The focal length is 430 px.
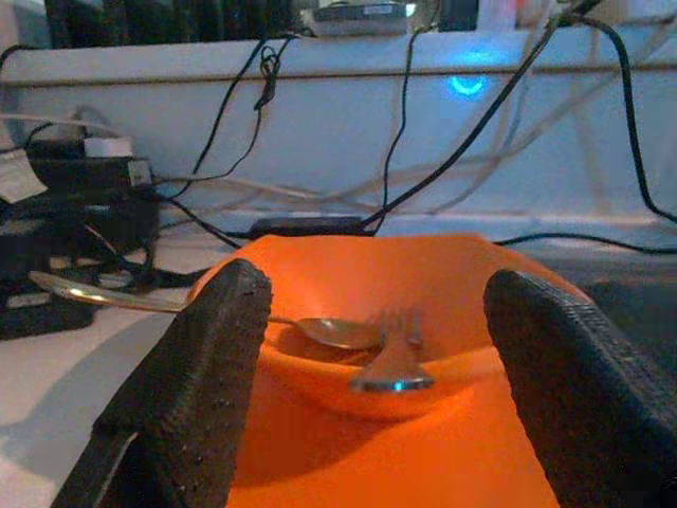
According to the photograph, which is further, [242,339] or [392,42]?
[392,42]

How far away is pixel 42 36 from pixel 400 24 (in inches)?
21.35

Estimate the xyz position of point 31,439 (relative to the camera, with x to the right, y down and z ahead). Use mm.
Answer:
(-146, 87, 201)

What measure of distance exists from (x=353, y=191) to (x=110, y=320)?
0.973 ft

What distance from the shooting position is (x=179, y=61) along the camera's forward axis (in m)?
0.497

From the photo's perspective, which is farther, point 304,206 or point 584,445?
point 304,206

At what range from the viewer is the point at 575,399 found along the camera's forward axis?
2.61 inches

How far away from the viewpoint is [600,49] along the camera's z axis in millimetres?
416

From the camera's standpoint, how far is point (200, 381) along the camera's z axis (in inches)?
2.50

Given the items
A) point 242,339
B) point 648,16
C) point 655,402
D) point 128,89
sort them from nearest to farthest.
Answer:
point 655,402 < point 242,339 < point 648,16 < point 128,89

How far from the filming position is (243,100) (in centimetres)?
50.5

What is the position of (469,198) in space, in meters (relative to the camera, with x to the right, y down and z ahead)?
(0.154, -0.069, 0.501)

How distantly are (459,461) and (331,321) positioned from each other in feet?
0.352

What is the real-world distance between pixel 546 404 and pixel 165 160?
22.20 inches

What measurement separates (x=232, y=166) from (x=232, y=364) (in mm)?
491

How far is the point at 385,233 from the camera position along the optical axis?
1.681ft

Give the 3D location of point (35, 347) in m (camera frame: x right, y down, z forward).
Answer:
(-0.205, 0.062, 0.286)

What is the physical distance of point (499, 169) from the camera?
0.482m

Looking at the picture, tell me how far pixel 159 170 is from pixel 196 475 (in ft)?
1.825

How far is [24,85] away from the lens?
1.811 ft

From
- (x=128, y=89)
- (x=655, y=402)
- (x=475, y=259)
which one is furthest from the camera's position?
(x=128, y=89)

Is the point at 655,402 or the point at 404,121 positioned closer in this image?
the point at 655,402

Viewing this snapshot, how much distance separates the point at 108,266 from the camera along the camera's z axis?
1.353 feet
